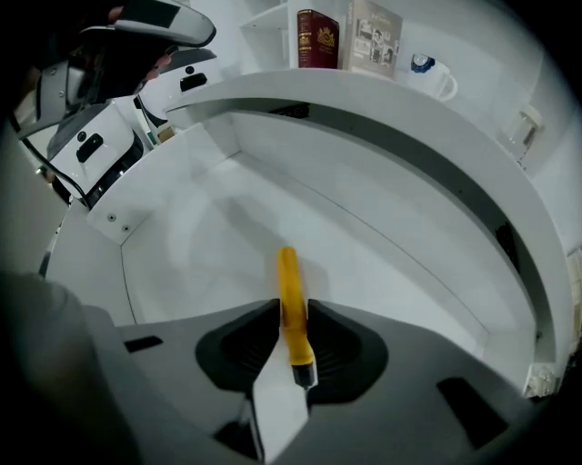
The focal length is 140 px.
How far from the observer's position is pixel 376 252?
13.6 centimetres

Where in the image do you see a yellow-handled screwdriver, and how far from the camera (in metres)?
(289, 290), 0.116 metres

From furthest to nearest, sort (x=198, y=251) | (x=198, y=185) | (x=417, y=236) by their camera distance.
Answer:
(x=198, y=185)
(x=198, y=251)
(x=417, y=236)

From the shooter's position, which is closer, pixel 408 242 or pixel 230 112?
pixel 408 242

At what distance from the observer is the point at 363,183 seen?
12.6 cm

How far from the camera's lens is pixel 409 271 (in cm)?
12.3

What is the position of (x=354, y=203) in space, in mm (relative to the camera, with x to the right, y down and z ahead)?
(70, -33, 149)

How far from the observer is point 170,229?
153 millimetres

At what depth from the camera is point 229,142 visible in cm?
21.3

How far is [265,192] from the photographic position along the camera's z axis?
181mm

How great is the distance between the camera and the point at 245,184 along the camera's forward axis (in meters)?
0.190

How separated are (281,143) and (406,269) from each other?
0.216m

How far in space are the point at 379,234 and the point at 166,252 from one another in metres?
0.263

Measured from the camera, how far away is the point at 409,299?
4.30 inches

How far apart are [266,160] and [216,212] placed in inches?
4.57

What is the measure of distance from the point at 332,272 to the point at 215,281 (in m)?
0.116

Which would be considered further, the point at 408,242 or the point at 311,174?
the point at 311,174

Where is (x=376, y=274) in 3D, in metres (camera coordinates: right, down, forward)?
(0.085, 0.043, 0.125)
